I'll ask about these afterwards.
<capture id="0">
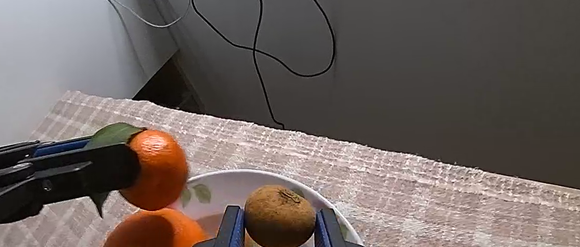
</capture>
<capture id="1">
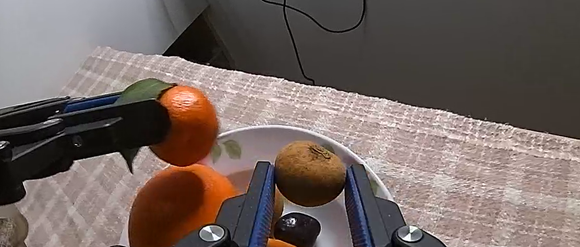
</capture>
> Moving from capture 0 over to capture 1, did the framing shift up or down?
Down.
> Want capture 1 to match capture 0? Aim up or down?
Up.
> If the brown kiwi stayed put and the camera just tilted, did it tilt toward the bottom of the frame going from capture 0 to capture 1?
Yes.
